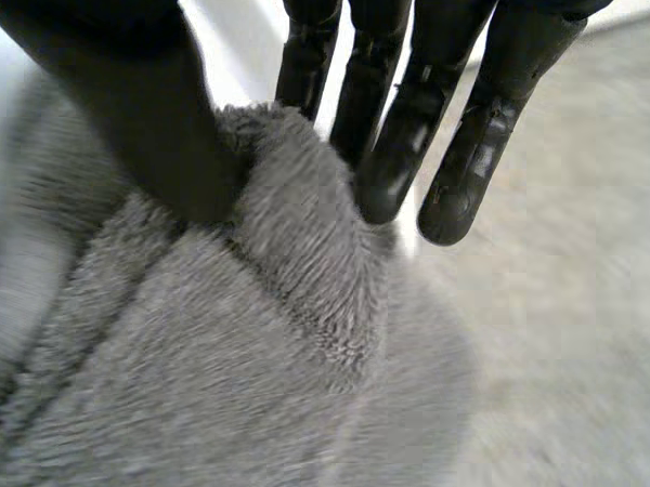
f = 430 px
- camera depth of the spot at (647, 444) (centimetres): 49.1
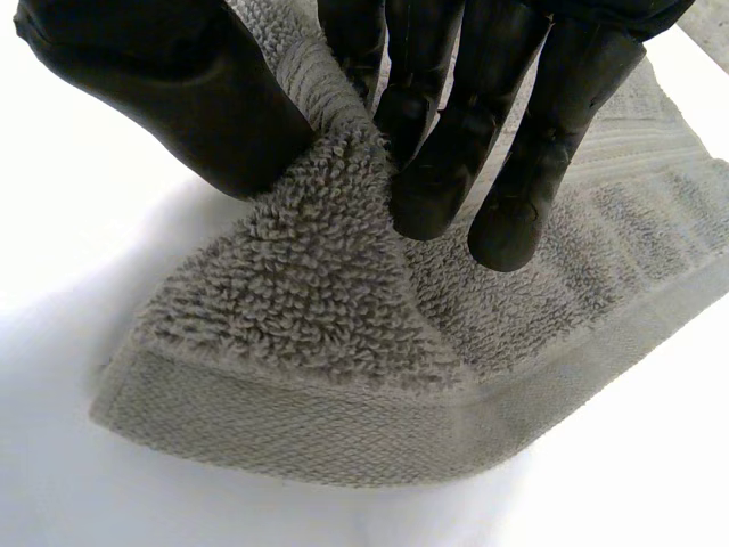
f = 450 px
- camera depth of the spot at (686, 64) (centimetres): 44.4
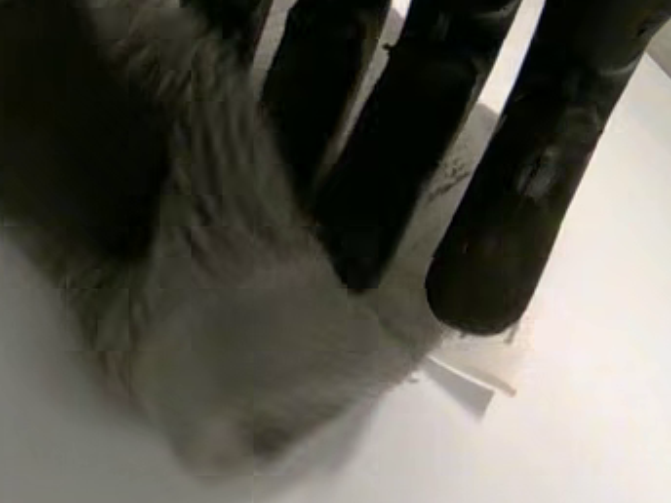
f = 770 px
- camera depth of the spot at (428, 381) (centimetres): 17.1
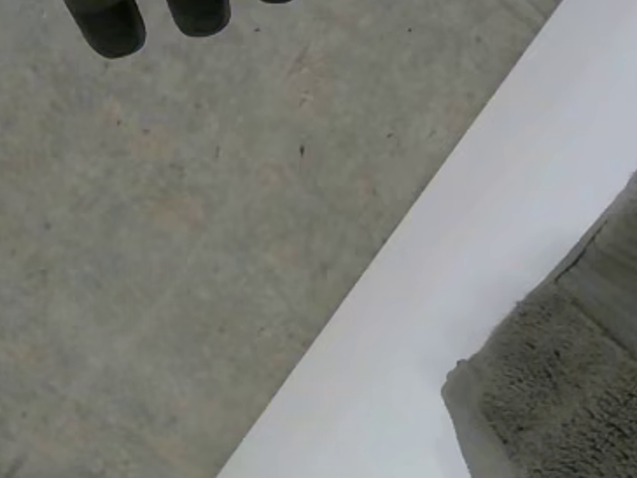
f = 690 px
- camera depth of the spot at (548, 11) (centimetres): 56.2
